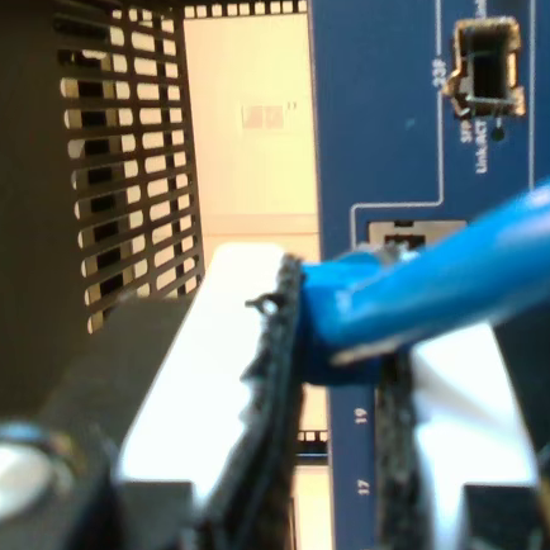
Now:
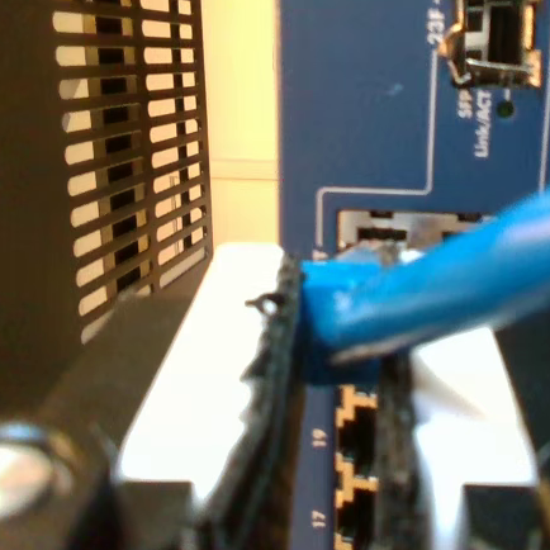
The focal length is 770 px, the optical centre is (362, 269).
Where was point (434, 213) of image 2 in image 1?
[446, 220]
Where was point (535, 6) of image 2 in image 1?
[516, 54]
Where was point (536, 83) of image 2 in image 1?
[521, 112]
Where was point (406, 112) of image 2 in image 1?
[419, 140]
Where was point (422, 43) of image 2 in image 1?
[429, 86]
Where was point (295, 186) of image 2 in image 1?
[332, 206]
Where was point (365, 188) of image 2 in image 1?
[389, 203]
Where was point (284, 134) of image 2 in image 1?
[322, 164]
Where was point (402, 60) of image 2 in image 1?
[414, 100]
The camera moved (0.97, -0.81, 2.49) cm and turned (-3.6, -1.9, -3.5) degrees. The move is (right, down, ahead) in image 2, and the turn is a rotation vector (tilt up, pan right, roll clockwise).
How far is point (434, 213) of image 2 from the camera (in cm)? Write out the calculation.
Match in image 1: (446, 220)
Lens distortion: small
With the camera's turn undone = (446, 220) rotated by (3.6, 1.9, 3.5) degrees = (477, 177)
Shift in x = 477 − 434 = 43 px
Pixels from centre = 477 − 362 = 115 px
Depth = (focal length × move right − pixels from centre × move ahead) / shift = (770 × 0.97 − 115 × 2.49) / 43 = (746.9 − 286.35) / 43 = 460.55 / 43 = 10.7 cm
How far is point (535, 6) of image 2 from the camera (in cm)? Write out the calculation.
Match in image 1: (516, 54)
Lens distortion: small
With the camera's turn undone = (516, 54) rotated by (3.6, 1.9, 3.5) degrees = (561, 10)
Shift in x = 561 − 535 = 26 px
Pixels from centre = 561 − 362 = 199 px
Depth = (focal length × move right − pixels from centre × move ahead) / shift = (770 × 0.97 − 199 × 2.49) / 26 = (746.9 − 495.51) / 26 = 251.39 / 26 = 9.7 cm
